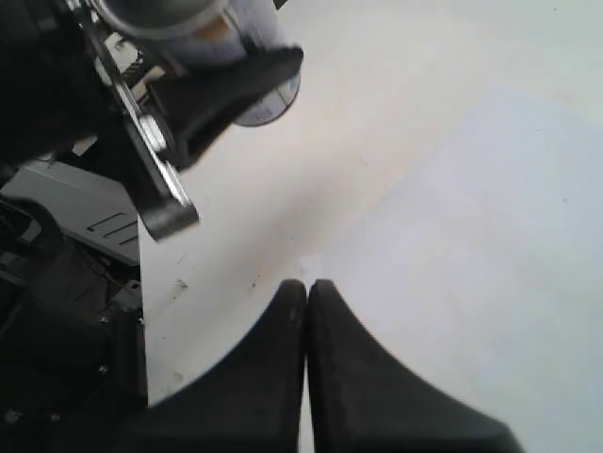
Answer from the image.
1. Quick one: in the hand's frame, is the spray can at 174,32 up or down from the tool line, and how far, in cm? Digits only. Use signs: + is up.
7.4
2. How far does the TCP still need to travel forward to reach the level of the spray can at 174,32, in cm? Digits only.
10.1
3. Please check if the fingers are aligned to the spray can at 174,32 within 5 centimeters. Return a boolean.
false
